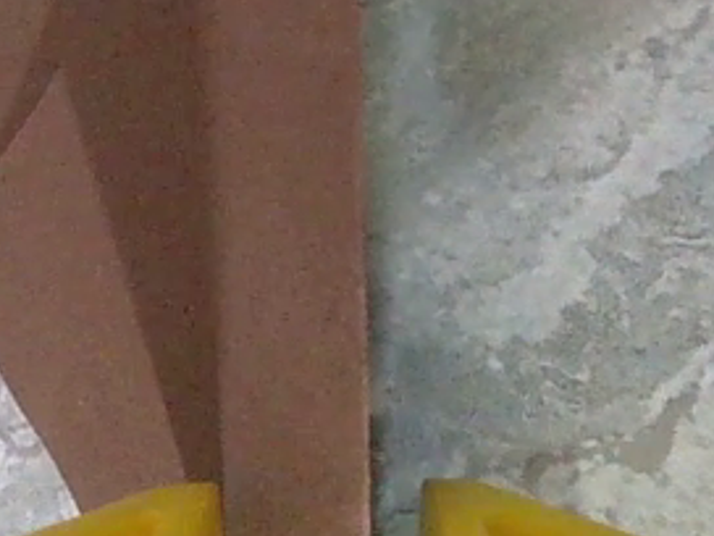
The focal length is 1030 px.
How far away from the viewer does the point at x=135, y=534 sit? 8.3 centimeters
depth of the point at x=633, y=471 10.2 centimeters
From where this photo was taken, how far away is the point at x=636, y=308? 10.0 centimeters
